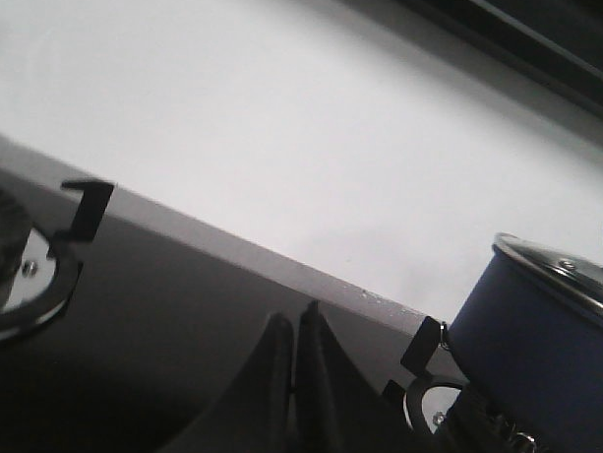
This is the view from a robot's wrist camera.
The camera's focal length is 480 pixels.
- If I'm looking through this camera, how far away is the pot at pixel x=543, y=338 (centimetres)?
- 29.6 centimetres.
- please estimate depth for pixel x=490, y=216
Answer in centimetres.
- 60.0 centimetres.
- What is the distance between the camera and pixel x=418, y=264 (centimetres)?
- 61.3 centimetres.
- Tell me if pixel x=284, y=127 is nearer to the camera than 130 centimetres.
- Yes.
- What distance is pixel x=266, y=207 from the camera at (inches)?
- 22.6 inches.
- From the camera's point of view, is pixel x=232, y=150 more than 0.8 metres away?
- No.
